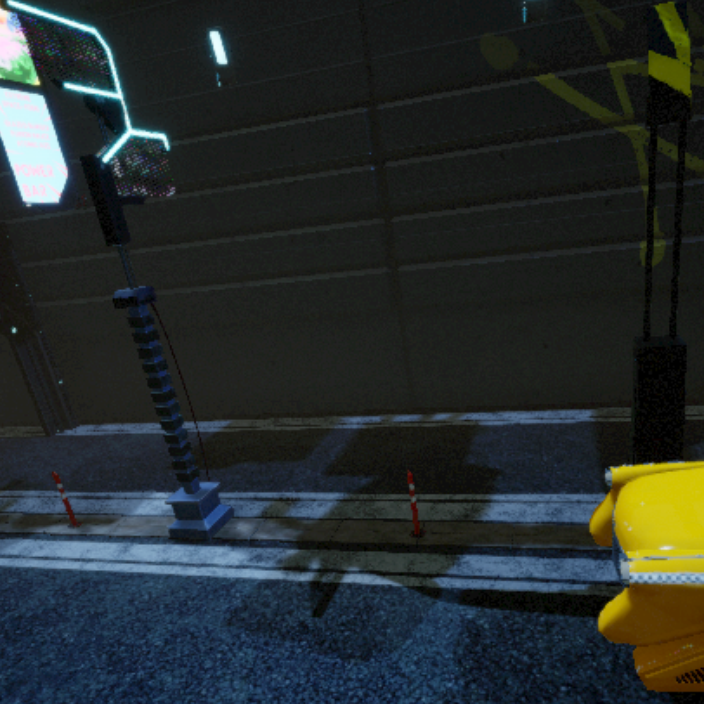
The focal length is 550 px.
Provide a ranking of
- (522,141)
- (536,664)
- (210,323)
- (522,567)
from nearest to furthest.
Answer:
(536,664) → (522,567) → (522,141) → (210,323)

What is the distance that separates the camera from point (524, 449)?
9.28 meters

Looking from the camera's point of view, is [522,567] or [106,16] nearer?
[522,567]

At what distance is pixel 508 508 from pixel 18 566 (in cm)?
721

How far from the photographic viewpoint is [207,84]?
11.8 metres

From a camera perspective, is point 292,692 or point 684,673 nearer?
point 684,673

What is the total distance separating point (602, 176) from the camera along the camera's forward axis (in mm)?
9553

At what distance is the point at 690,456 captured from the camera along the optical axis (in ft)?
26.3

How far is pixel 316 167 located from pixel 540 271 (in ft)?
15.4

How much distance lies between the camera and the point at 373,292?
452 inches

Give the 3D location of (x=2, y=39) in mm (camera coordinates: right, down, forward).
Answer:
(-6192, -5511, 11769)

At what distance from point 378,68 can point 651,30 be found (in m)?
6.05

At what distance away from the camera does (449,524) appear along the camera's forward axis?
735cm

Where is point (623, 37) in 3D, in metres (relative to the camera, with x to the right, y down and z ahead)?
(4.40, -4.97, 9.19)

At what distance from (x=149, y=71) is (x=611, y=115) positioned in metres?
8.69

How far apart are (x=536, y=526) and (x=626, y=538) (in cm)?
307

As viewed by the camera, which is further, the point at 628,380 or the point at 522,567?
the point at 628,380

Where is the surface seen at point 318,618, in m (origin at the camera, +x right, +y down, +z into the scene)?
(-0.37, 3.02, 6.00)

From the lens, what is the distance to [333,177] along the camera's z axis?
11.2 metres

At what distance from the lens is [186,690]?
5.32 meters

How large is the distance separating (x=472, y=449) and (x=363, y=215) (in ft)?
16.6

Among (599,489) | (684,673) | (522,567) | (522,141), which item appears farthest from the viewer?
(522,141)

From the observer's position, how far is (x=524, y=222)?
10.2 m
